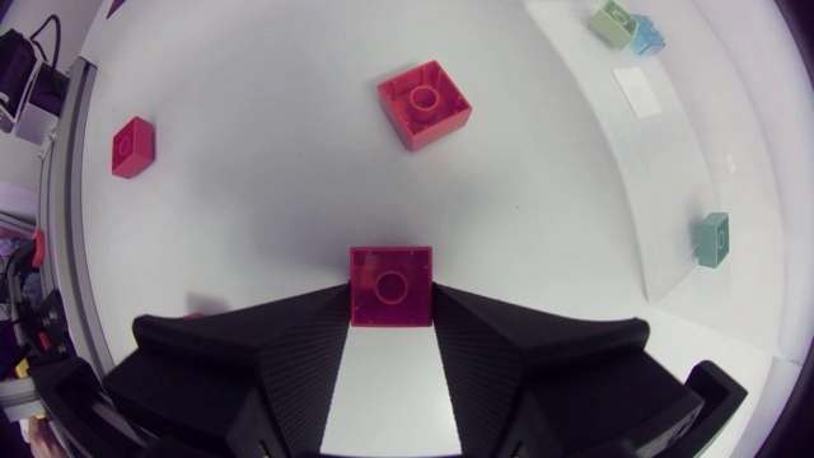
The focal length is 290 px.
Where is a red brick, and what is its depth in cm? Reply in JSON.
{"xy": [391, 286], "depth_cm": 10.5}
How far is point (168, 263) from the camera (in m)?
0.138
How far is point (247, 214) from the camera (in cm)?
14.0
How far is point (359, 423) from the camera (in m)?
0.124
